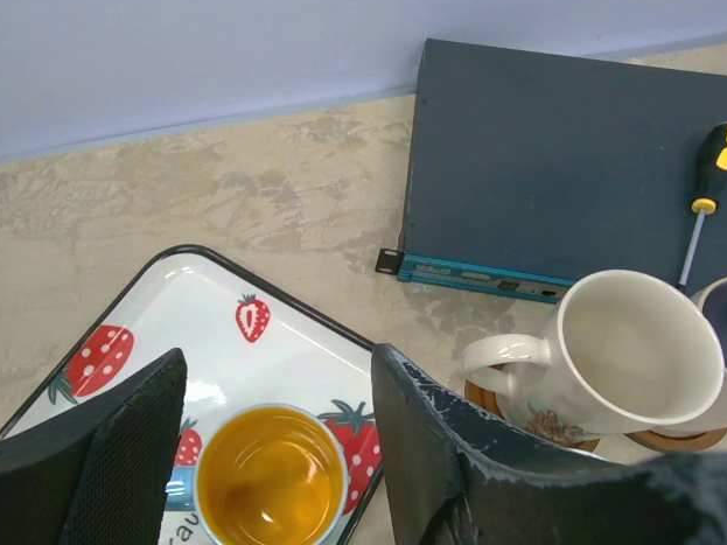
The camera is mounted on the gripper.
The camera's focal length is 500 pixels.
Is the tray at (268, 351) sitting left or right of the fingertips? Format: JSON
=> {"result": "left"}
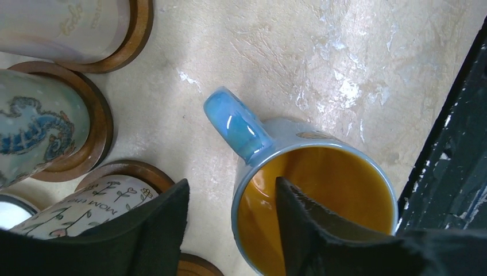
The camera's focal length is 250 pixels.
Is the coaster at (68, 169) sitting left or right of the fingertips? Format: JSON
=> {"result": "left"}
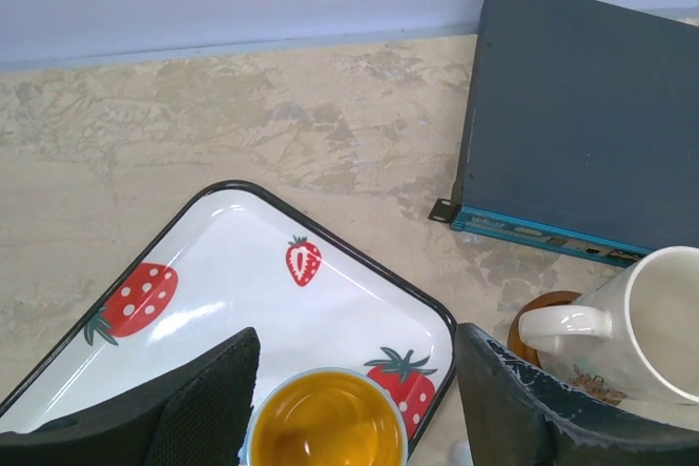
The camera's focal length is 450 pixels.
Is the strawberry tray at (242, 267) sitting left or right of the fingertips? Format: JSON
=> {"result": "left"}
